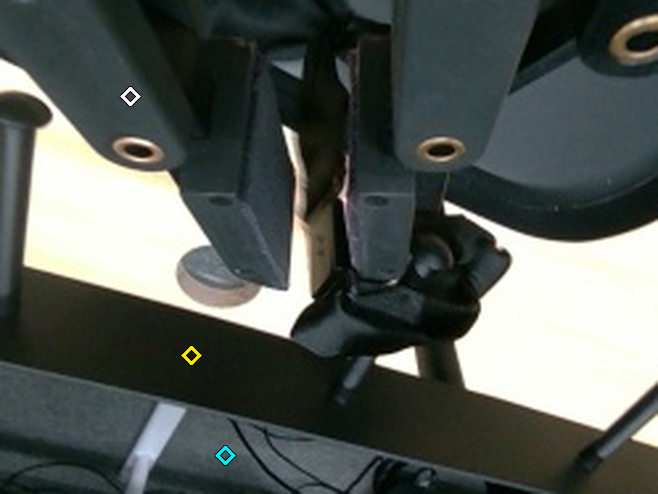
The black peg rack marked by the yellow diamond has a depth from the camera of 11.5 centimetres.
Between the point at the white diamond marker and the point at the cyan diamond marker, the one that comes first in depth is the point at the white diamond marker.
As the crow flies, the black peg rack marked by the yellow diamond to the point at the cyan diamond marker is 155.8 centimetres.
